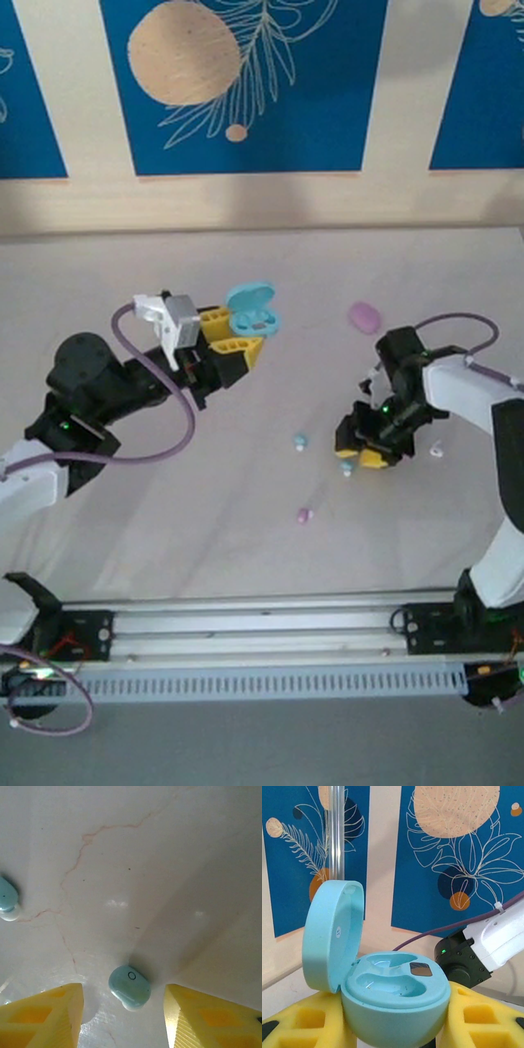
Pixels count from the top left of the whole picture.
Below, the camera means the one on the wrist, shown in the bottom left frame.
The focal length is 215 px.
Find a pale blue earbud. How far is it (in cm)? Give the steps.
Pixel: (131, 986)
Edges: (114, 969), (145, 1003)
Span in the image = √((145 − 114)² + (1003 − 969)²) = 46 px
Actual span ≈ 2.1 cm
Distance from the camera = focal length × actual span / span in the image = 215 × 2.1 / 46 = 9.8 cm
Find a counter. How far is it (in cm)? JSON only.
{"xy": [176, 867], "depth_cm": 7.1}
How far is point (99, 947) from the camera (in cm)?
11.2
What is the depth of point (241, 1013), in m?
0.065
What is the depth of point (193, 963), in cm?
8.9
